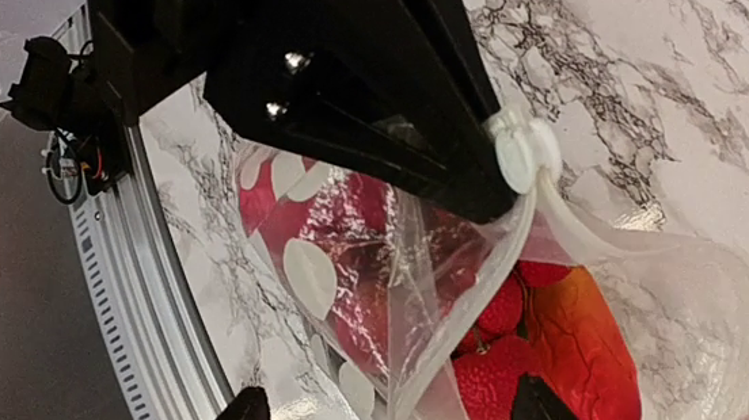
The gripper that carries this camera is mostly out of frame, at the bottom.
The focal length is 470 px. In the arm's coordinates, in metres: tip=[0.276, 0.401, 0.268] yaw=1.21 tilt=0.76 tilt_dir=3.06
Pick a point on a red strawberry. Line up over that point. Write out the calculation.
Red strawberry: pixel (487, 375)
Going straight down, the gripper lands at: (471, 329)
Error right in the image ≈ 0.018 m
Error up in the image ≈ -0.009 m
Image right, in the arm's axes = (cos(yaw), sin(yaw)) = (cos(1.21), sin(1.21)) = (0.353, 0.936)
Image up, in the arm's axes = (-sin(yaw), cos(yaw)) = (-0.936, 0.353)
Move = error right × image right + error up × image up = 0.018 × (0.353, 0.936) + (-0.009) × (-0.936, 0.353) = (0.015, 0.014) m
New position = tip + move = (0.276, 0.401) + (0.015, 0.014) = (0.291, 0.415) m
Length of the move = √(0.015² + 0.014²) = 0.021 m
Lined up before moving (within 0.02 m)? 0.021 ≥ 0.02, so no
